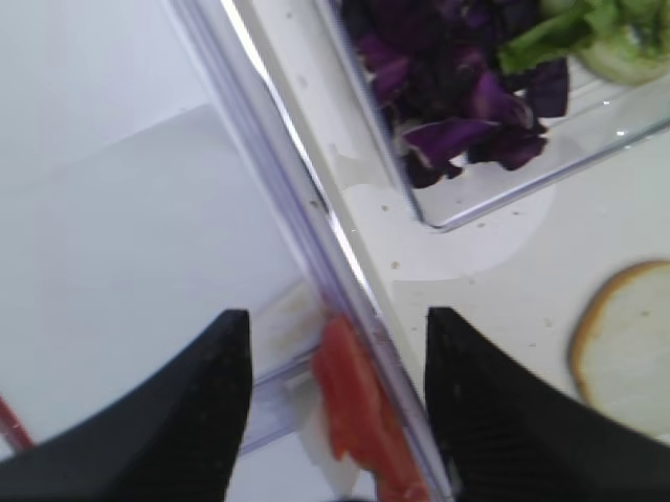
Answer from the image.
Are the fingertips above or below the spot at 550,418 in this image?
above
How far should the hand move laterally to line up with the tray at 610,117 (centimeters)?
right by 12.9 cm
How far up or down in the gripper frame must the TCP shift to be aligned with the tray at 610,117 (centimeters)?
up by 3.0 cm
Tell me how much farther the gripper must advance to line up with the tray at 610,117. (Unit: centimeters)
14.0 cm
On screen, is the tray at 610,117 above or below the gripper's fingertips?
above
